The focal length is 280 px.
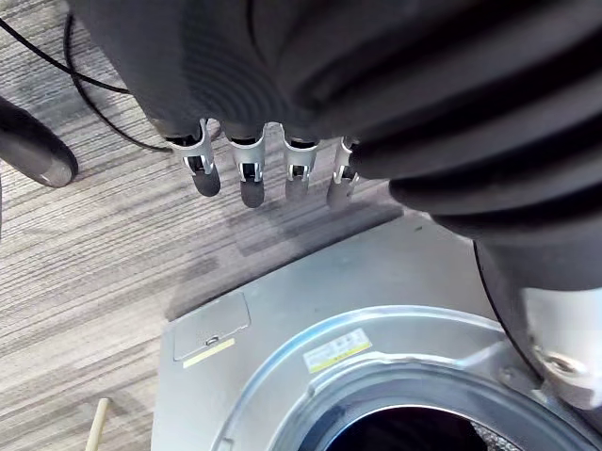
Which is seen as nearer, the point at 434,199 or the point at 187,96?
the point at 434,199

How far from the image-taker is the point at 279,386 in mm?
360

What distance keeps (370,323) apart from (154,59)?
0.376 meters

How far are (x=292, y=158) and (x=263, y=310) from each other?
0.360 meters

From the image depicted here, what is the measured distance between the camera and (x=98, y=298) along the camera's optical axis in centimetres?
57.7

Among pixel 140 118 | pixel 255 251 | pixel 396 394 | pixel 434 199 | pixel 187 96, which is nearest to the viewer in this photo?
pixel 434 199

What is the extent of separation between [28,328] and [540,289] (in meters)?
0.813

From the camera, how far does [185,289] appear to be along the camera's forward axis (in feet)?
2.005

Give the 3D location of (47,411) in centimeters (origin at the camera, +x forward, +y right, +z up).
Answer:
(70.8, -63.3, -46.6)

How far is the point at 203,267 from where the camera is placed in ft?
1.949

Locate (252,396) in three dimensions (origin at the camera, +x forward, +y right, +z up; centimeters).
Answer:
(36.0, -6.1, -21.9)

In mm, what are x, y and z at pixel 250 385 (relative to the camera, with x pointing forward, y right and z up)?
(368, -66, -209)

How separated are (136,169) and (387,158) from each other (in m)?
0.506

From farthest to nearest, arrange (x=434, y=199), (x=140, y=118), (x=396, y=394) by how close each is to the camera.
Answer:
(x=140, y=118), (x=396, y=394), (x=434, y=199)

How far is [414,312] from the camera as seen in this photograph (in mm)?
369

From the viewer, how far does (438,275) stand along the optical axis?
393 mm

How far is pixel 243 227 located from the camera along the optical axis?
1.877ft

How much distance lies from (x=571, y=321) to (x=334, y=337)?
1.107 feet

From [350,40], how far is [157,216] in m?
0.544

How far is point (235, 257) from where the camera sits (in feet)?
1.971

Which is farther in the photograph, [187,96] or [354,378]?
[354,378]

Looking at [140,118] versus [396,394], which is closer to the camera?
[396,394]

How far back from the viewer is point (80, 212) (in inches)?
19.19
